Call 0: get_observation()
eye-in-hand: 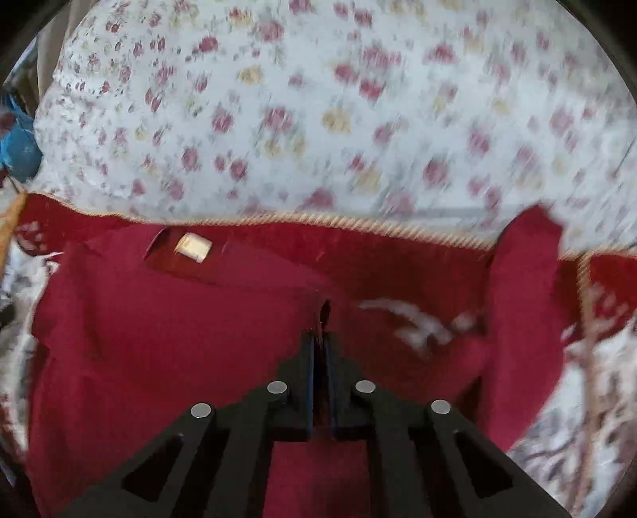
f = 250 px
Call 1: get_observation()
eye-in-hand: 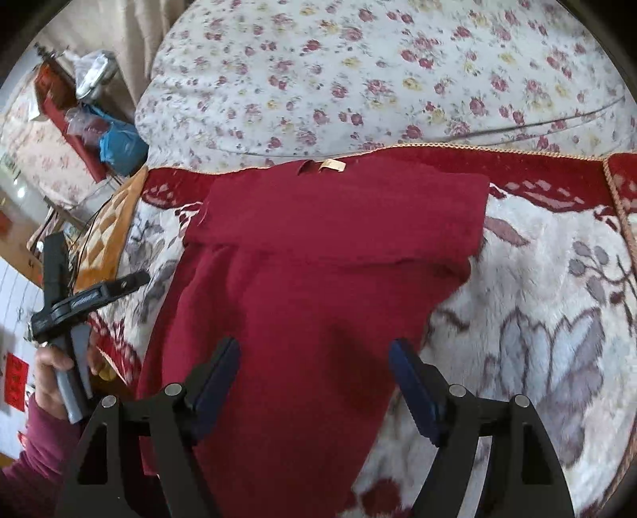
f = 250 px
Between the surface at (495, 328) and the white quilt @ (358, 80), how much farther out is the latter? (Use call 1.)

around 0.156 metres

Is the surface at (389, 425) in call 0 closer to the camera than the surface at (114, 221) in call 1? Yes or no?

yes

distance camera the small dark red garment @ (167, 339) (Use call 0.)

around 0.153 metres

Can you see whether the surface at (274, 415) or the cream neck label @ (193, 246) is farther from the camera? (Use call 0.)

the cream neck label @ (193, 246)

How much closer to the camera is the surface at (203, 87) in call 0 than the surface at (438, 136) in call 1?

0.102 metres

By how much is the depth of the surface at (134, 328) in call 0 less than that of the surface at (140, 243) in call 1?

0.307 metres

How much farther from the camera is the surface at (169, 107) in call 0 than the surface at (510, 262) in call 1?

0.042 metres

